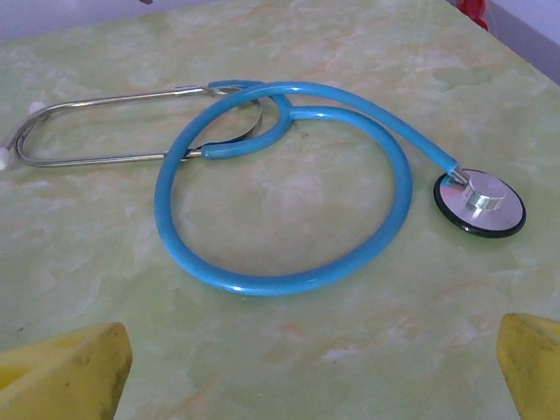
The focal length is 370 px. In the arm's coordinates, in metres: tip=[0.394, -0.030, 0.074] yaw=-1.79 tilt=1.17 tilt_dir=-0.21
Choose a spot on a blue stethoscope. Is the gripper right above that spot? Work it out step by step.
Blue stethoscope: at (402, 187)
Spot straight below the gripper: (321, 400)
Offset right in the image ≈ 0.047 m
Offset up in the image ≈ 0.098 m
Image right, in the arm's axes = (cos(yaw), sin(yaw)) = (cos(-1.79), sin(-1.79)) = (-0.217, -0.976)
Image up, in the arm's axes = (-sin(yaw), cos(yaw)) = (0.976, -0.217)
Move = offset right × image right + offset up × image up = 0.047 × (-0.217, -0.976) + 0.098 × (0.976, -0.217) = (0.085, -0.067) m
Goal = tip + move = (0.394, -0.030) + (0.085, -0.067) = (0.479, -0.097) m
Distance to move = √(0.085² + (-0.067)²) = 0.108 m
Lined up (within 0.02 m)? 0.108 ≥ 0.02, so no
